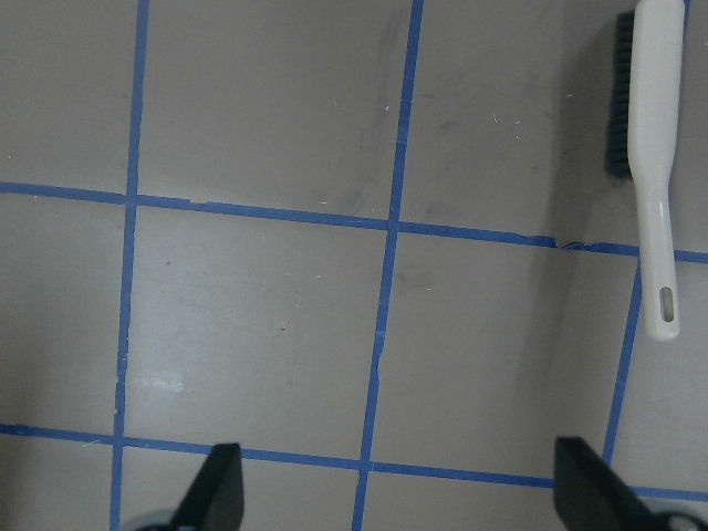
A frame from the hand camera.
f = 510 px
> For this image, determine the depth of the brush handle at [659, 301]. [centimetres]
40.2 centimeters.
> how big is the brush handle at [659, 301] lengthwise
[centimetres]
12.3 centimeters.
